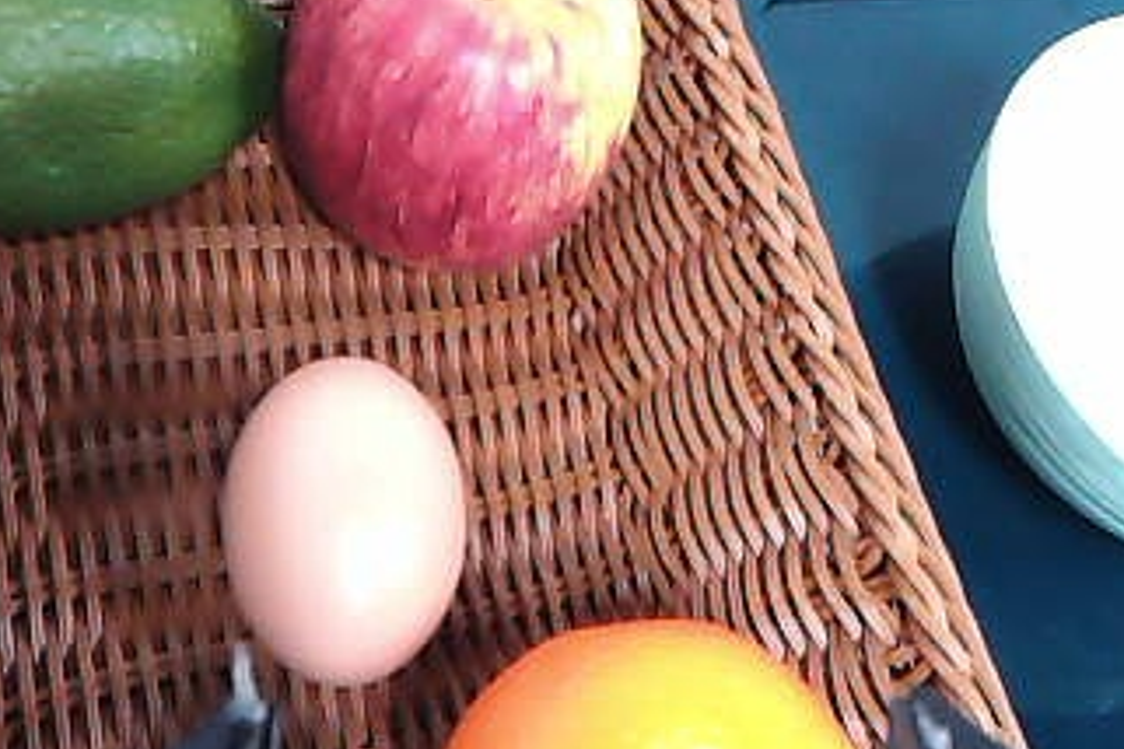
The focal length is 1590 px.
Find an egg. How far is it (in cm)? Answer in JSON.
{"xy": [348, 495], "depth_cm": 27.8}
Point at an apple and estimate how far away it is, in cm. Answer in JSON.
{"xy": [463, 29], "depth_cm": 29.3}
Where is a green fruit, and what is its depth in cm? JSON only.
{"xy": [50, 68], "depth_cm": 28.7}
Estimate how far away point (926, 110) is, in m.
0.43
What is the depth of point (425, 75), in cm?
29.3
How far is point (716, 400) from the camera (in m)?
0.33
